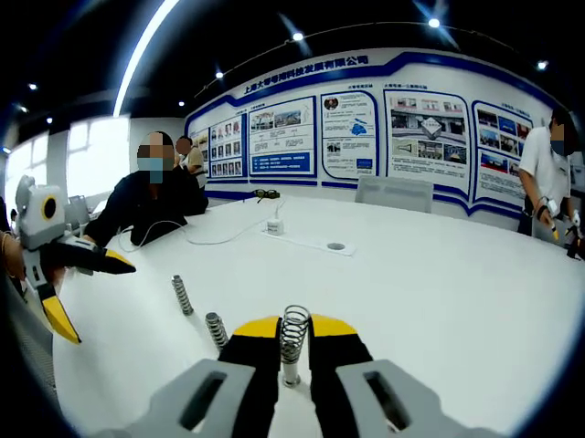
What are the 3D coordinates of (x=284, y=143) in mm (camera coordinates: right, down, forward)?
(-150, -1105, 2418)

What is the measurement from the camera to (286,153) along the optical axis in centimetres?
245.5

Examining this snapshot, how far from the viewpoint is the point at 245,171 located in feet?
9.722

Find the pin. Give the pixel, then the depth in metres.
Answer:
(292, 372), 0.122 metres

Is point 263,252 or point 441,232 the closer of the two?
point 263,252

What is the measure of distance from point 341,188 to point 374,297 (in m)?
2.046

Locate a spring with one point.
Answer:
(292, 332)

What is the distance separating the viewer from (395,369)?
0.047 meters

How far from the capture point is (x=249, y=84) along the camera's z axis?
2445 millimetres

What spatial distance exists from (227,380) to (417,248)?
0.485m

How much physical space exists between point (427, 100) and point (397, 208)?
60.12 inches

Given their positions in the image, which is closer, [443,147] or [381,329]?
[381,329]

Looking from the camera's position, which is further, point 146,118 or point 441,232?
point 146,118

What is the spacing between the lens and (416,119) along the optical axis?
145.8 centimetres

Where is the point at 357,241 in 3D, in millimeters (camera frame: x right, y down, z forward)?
(156, 39, 465)

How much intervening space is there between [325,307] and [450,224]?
0.712m

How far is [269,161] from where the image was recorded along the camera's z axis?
265.1 centimetres

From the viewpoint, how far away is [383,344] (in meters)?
0.167

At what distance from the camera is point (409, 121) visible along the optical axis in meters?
1.512
